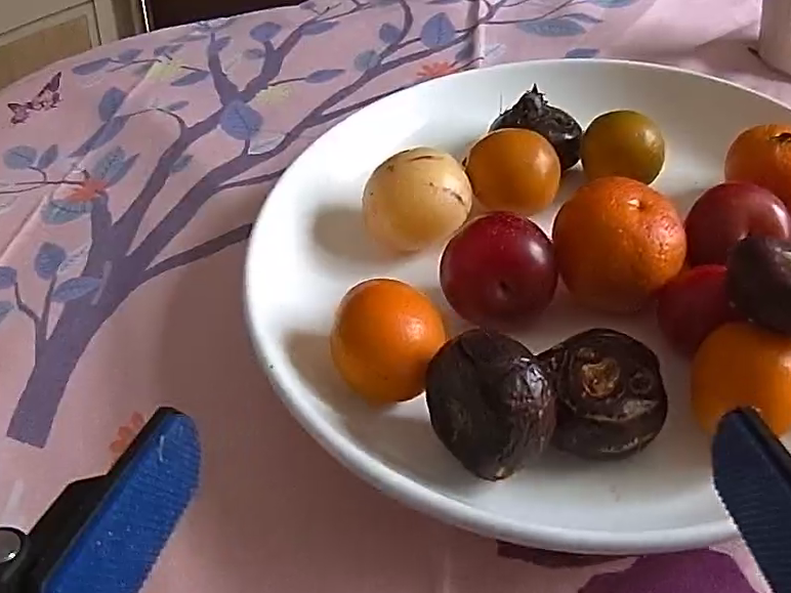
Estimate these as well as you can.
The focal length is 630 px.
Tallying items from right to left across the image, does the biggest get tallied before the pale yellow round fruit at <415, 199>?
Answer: yes
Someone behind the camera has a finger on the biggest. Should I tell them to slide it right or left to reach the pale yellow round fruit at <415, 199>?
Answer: left
